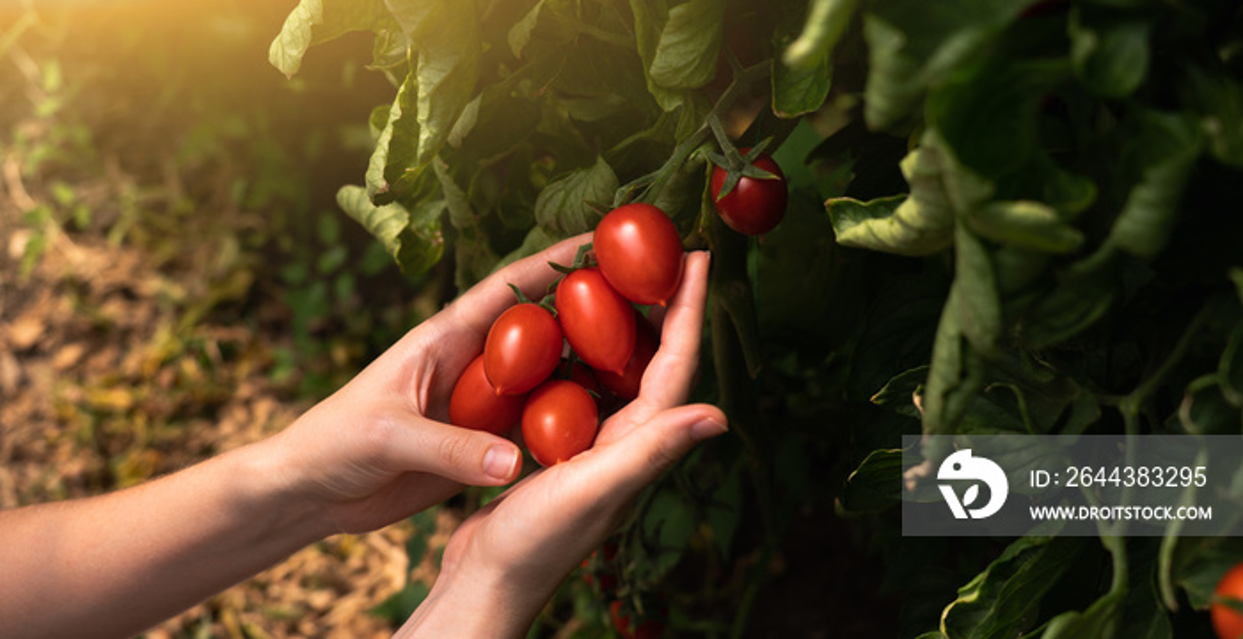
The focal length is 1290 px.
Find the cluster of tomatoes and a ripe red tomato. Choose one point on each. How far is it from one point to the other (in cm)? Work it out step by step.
Cluster of tomatoes: at (588, 332), depth ≈ 57.7 cm
Ripe red tomato: at (595, 320), depth ≈ 57.6 cm
Gap in the image plane ≈ 0.6 cm
Depth gap = 57.7 - 57.6 = 0.1 cm
Straight-line distance = √(gap in the image plane² + depth gap²) = √(0.6² + 0.1²) = 0.6 cm
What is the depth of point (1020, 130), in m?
0.401
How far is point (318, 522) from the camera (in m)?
0.734
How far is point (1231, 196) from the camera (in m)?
0.440
